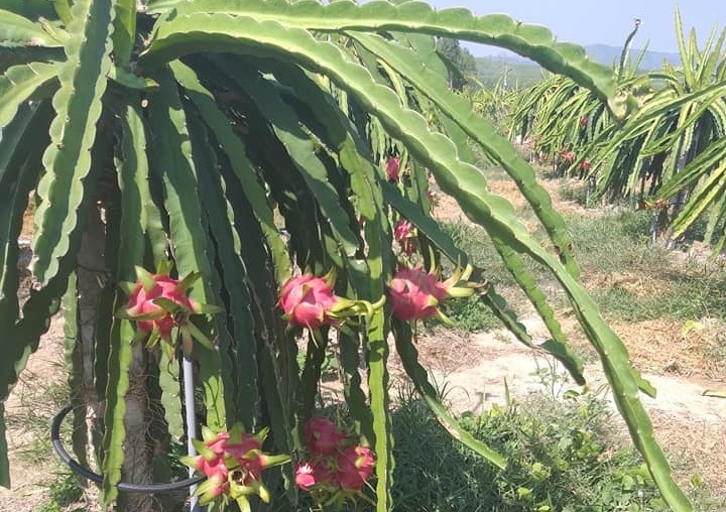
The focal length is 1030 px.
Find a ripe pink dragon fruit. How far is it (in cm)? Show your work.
Position in the image: (232, 466)
Edges: (182, 462), (288, 460)
Apparent size = √((288 − 182)² + (462 − 460)²) = 106 px
Actual size ≈ 14.5 cm
Depth = focal length × actual size / apparent size = 1030 × 14.5 / 106 = 140.9 cm
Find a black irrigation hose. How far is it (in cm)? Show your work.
Position in the image: (99, 478)
Edges: (50, 437), (186, 488)
Apparent size = √((186 − 50)² + (488 − 437)²) = 145 px
Actual size ≈ 23.5 cm
Depth = focal length × actual size / apparent size = 1030 × 23.5 / 145 = 166.9 cm
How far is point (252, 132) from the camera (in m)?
1.73
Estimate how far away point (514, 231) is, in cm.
138.5
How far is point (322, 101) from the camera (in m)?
1.59
